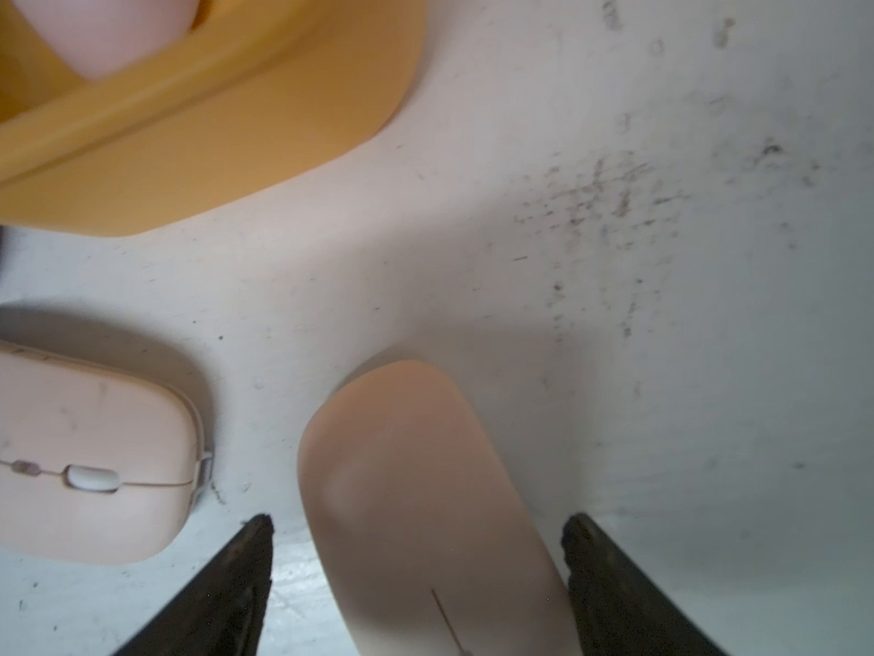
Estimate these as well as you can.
**Question:** I want to point straight at the yellow bin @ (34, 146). In my camera view, up or down?
**Answer:** up

**Question:** Tell me the sideways distance I'd have to cover to line up with the yellow bin. (in m)
**Answer:** left: 0.063 m

